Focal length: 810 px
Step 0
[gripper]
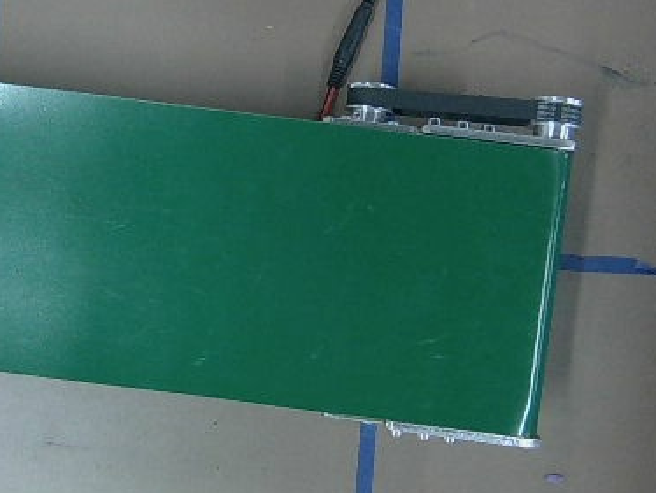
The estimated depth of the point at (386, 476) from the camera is forty-nine centimetres.
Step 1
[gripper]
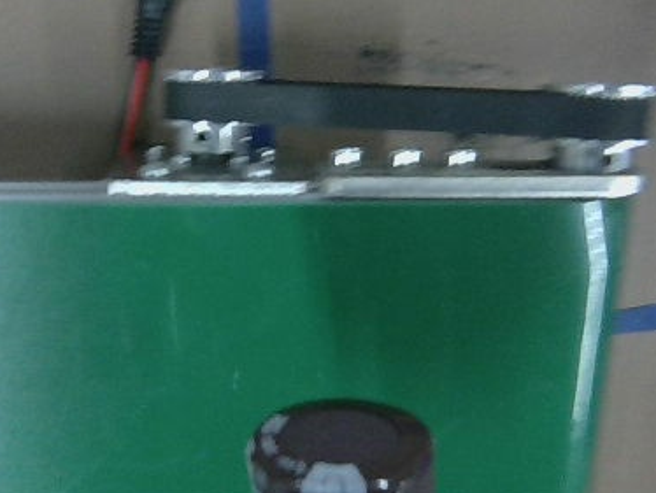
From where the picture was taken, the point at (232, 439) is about twenty-four centimetres away.
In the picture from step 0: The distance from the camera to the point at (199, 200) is forty-two centimetres.
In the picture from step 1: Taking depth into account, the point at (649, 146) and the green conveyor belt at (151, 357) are twenty centimetres apart.
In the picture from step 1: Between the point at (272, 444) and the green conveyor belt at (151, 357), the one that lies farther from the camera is the green conveyor belt at (151, 357).
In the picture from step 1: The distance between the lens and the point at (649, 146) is thirty-two centimetres.
